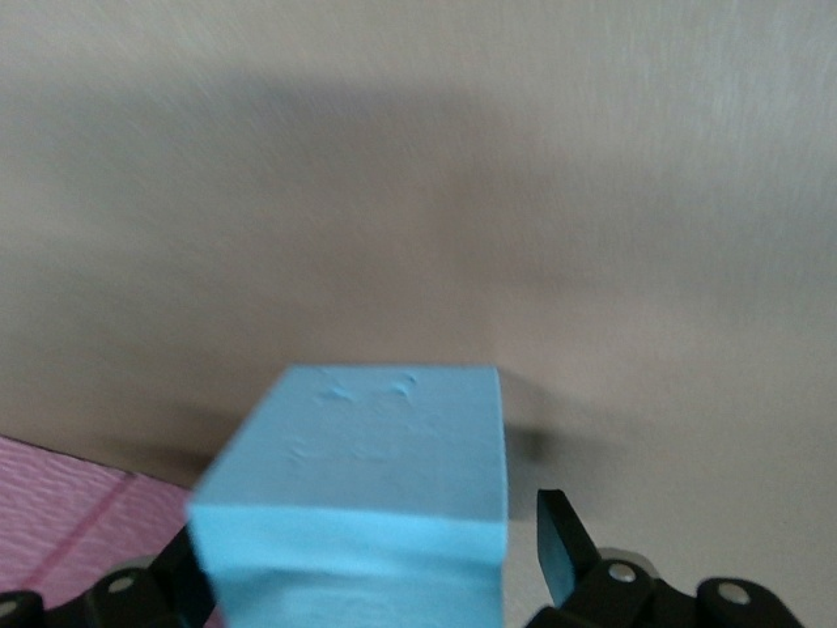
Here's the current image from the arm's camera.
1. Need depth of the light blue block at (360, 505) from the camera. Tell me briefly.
96mm from the camera.
